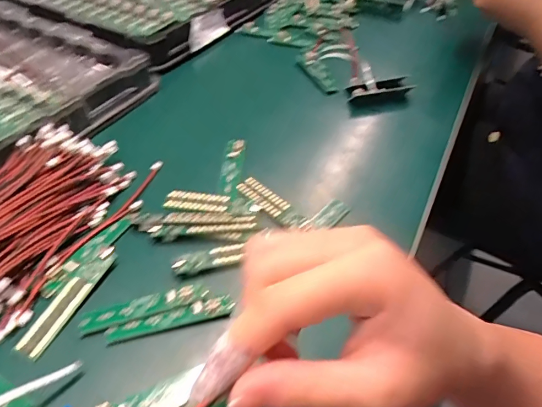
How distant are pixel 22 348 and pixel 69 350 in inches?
1.10

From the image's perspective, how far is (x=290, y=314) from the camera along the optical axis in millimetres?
136

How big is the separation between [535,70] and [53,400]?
64.9cm

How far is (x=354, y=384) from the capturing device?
0.442 feet

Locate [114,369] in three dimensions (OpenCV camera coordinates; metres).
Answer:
(-0.101, 0.106, 0.265)

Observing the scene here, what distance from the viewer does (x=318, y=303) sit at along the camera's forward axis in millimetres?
135

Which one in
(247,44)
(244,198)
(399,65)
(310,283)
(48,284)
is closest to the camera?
(310,283)

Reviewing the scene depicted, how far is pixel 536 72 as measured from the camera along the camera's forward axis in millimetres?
554

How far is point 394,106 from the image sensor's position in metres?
0.485

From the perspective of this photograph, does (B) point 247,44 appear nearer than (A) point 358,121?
No

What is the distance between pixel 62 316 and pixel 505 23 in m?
0.582

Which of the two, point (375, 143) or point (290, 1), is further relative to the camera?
point (290, 1)

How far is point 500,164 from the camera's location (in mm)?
610

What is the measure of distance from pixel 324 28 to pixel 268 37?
86 mm

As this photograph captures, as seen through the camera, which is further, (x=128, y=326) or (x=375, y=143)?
(x=375, y=143)

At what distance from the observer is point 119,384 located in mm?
261

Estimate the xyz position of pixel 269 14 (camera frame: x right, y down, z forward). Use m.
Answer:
(-0.003, -0.288, 0.629)

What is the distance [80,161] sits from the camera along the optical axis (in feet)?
1.160

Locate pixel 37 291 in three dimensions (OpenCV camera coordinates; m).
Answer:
(-0.163, 0.061, 0.289)

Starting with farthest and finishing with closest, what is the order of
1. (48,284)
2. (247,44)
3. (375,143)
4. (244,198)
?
(247,44)
(375,143)
(244,198)
(48,284)

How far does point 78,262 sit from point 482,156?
569 millimetres

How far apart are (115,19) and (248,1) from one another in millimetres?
189

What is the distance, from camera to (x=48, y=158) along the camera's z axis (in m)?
0.345
